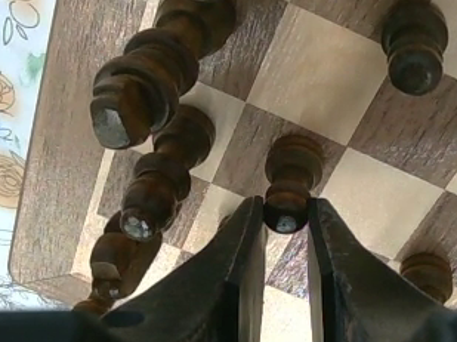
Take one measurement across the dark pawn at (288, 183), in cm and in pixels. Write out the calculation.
Physical size ≈ 1.3 cm
Endpoints: (267, 180), (314, 187)
Size in the image = √((314 - 267)² + (187 - 180)²) = 48 px
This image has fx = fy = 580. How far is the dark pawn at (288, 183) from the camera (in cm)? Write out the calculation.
Distance from the camera = focal length · physical size / size in the image = 580 · 1.3 / 48 = 15.7 cm
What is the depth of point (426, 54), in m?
0.115
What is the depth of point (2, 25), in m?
0.183
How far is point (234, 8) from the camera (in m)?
0.142
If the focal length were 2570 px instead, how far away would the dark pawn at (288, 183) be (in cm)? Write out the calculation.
Distance from the camera = focal length · physical size / size in the image = 2570 · 1.3 / 48 = 69.6 cm
